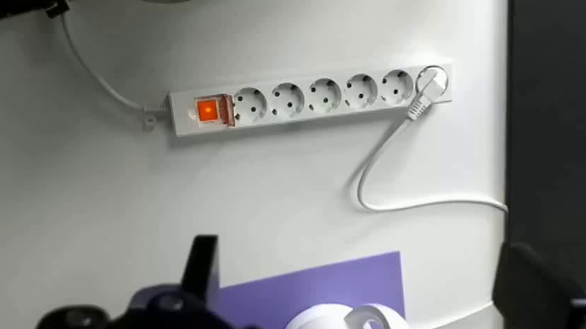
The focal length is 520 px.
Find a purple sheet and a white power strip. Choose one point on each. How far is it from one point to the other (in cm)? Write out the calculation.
Purple sheet: pixel (262, 303), depth ≈ 67.5 cm
White power strip: pixel (240, 106), depth ≈ 57.5 cm
Offset in the image plane ≈ 24.2 cm
Depth offset = 67.5 − 57.5 = 10.0 cm
Total distance = √(offset in the image plane² + depth offset²) = √(24.2² + 10.0²) = 26.2 cm
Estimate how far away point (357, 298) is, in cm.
69.4
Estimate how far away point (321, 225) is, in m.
0.66
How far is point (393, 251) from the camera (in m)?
0.68
